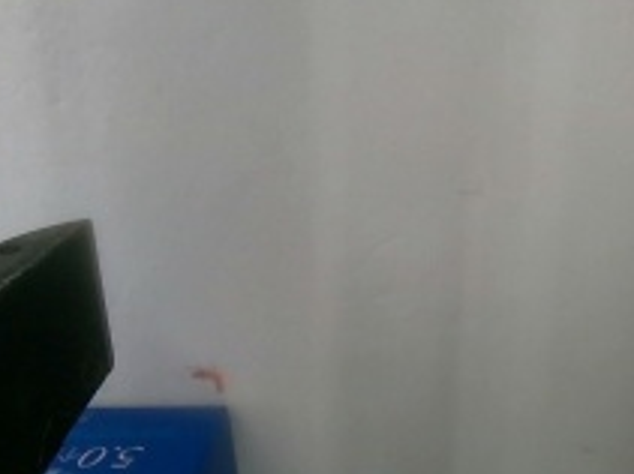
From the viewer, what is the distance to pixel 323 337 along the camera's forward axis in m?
0.21

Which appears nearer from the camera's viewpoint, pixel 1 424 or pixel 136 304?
pixel 1 424

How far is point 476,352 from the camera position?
20.3cm

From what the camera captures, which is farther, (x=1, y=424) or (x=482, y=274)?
(x=482, y=274)

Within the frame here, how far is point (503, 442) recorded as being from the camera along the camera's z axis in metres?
0.21

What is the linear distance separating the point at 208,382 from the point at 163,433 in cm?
2.1

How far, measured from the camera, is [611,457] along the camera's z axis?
0.21 metres

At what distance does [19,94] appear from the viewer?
0.19 meters

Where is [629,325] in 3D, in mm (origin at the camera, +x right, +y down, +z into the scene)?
(97, 28, 196)

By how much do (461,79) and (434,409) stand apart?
4.12 inches

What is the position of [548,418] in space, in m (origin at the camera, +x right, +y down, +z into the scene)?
(0.075, 0.059, 0.208)

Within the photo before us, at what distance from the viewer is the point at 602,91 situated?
0.583 ft

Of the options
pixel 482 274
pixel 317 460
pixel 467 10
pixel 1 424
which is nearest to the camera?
pixel 1 424

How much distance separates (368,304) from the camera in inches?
7.95

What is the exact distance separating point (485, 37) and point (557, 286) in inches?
3.06

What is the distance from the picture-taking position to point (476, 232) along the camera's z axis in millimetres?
193

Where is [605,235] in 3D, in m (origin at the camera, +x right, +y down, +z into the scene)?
(0.086, 0.000, 0.189)

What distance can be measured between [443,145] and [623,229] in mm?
60

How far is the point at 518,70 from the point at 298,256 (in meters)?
0.08

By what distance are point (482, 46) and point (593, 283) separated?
79 millimetres

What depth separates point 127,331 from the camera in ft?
0.69

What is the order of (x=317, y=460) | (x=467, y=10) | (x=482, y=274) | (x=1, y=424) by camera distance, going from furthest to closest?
1. (x=317, y=460)
2. (x=482, y=274)
3. (x=467, y=10)
4. (x=1, y=424)

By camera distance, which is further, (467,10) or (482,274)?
(482,274)
